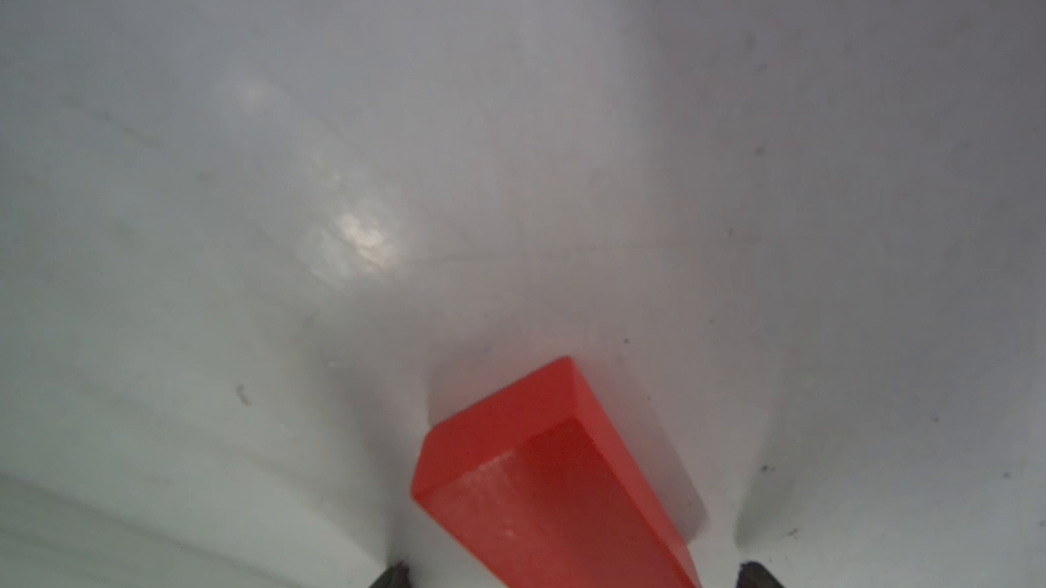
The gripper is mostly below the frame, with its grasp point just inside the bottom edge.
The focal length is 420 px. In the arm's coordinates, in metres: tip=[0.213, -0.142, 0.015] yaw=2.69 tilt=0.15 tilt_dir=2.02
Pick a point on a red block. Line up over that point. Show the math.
Red block: pixel (560, 519)
Going straight down, the gripper lands at: (555, 578)
Offset right in the image ≈ 0.000 m
Offset up in the image ≈ 0.032 m
Image right, in the arm's axes = (cos(yaw), sin(yaw)) = (cos(2.69), sin(2.69)) = (-0.900, 0.436)
Image up, in the arm's axes = (-sin(yaw), cos(yaw)) = (-0.436, -0.900)
Move = offset right × image right + offset up × image up = 0.000 × (-0.900, 0.436) + 0.032 × (-0.436, -0.900) = (-0.014, -0.029) m
Goal = tip + move = (0.213, -0.142) + (-0.014, -0.029) = (0.199, -0.171) m
Length of the move = √((-0.014)² + (-0.029)²) = 0.032 m
Lined up before the move (within 0.02 m)? 0.032 ≥ 0.02, so no
